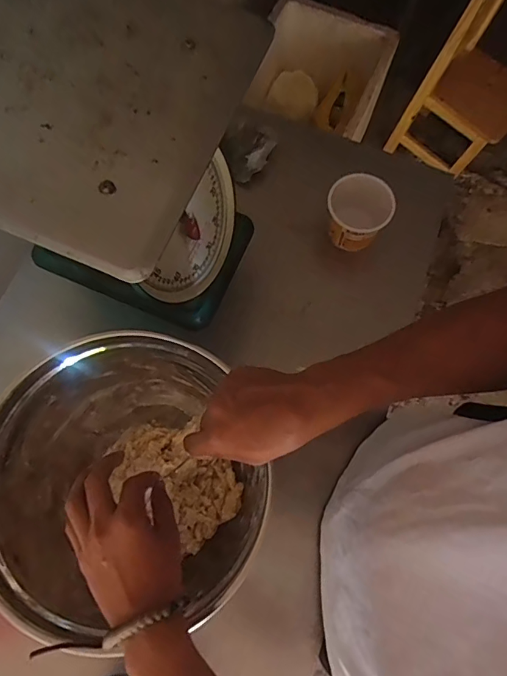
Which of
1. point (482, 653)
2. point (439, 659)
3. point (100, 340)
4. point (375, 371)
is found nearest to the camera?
point (482, 653)

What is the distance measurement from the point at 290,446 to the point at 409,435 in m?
0.149

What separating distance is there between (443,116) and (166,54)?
4.288 ft

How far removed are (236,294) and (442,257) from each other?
105.8cm

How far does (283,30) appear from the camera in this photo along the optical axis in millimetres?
1471

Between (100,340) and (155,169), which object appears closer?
(155,169)

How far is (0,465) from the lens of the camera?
1.659ft

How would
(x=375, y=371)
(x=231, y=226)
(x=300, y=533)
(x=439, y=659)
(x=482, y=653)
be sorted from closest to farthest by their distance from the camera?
(x=482, y=653) → (x=439, y=659) → (x=375, y=371) → (x=231, y=226) → (x=300, y=533)

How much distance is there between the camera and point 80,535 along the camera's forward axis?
0.386 metres

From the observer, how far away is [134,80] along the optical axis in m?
0.432

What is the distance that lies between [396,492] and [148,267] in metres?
0.290

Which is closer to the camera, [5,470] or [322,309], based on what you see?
[5,470]

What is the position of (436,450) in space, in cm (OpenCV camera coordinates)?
(15.7, 9.7, 38.8)

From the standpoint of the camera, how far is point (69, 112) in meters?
0.418

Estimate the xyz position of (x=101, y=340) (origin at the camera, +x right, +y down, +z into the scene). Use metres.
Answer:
(-0.172, 0.002, 0.511)

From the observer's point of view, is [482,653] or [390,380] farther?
[390,380]

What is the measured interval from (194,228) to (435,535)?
473 millimetres

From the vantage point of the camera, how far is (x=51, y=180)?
0.396 meters

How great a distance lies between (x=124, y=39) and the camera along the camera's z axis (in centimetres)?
44.2

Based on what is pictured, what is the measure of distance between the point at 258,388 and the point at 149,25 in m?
0.374

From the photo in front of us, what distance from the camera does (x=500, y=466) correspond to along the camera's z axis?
0.976 ft

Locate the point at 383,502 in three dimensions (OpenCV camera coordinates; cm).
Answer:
(11.8, 14.9, 40.8)

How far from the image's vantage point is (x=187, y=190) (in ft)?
1.304
